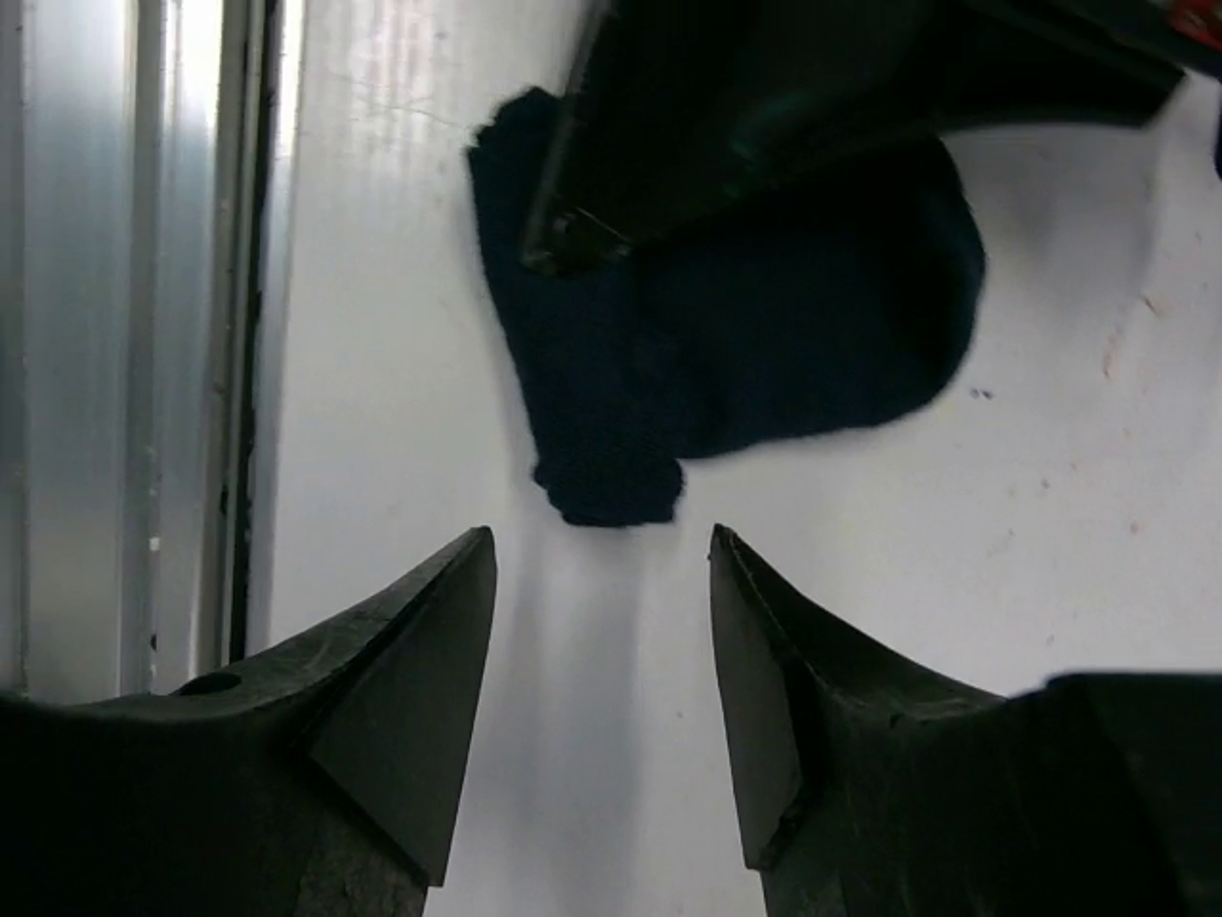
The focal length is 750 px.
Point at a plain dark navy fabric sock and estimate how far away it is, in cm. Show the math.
Pixel: (812, 314)
Edges: (504, 329), (970, 214)
Apparent span = √((970 - 504)² + (329 - 214)²) = 480 px
True span ≈ 11.6 cm
Depth = focal length × true span / apparent span = 750 × 11.6 / 480 = 18.1 cm
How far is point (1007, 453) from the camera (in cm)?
20.6
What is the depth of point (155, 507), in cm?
18.3
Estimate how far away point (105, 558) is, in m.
0.183
